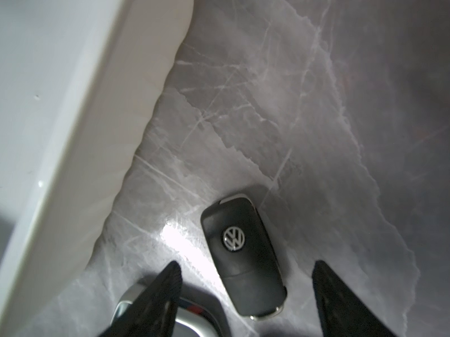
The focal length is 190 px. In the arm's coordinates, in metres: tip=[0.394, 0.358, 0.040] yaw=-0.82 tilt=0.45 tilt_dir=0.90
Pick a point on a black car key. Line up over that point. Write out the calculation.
Black car key: pixel (243, 250)
Going straight down, the gripper lands at: (240, 263)
Offset right in the picture ≈ 0.001 m
Offset up in the picture ≈ 0.007 m
Picture right, in the arm's axes = (cos(yaw), sin(yaw)) = (cos(-0.82), sin(-0.82)) = (0.682, -0.731)
Picture up, in the arm's axes = (-sin(yaw), cos(yaw)) = (0.731, 0.682)
Move = offset right * picture right + offset up * picture up = 0.001 * (0.682, -0.731) + 0.007 * (0.731, 0.682) = (0.006, 0.004) m
Target = tip + move = (0.394, 0.358) + (0.006, 0.004) = (0.400, 0.362) m
Length of the move = sqrt(0.006^2 + 0.004^2) = 0.007 m
Lined up before moving (within 0.02 m)? 0.007 < 0.02, so yes
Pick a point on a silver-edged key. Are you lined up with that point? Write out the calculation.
Silver-edged key: pixel (196, 321)
Going straight down, the gripper lands at: (240, 263)
Offset right in the picture ≈ -0.028 m
Offset up in the picture ≈ -0.039 m
Picture right, in the arm's axes = (cos(yaw), sin(yaw)) = (cos(-0.82), sin(-0.82)) = (0.682, -0.731)
Picture up, in the arm's axes = (-sin(yaw), cos(yaw)) = (0.731, 0.682)
Move = offset right * picture right + offset up * picture up = -0.028 * (0.682, -0.731) + (-0.039) * (0.731, 0.682) = (-0.048, -0.006) m
Target = tip + move = (0.394, 0.358) + (-0.048, -0.006) = (0.346, 0.352) m
Length of the move = sqrt((-0.048)^2 + (-0.006)^2) = 0.048 m
Lined up (within 0.02 m)? 0.048 >= 0.02, so no
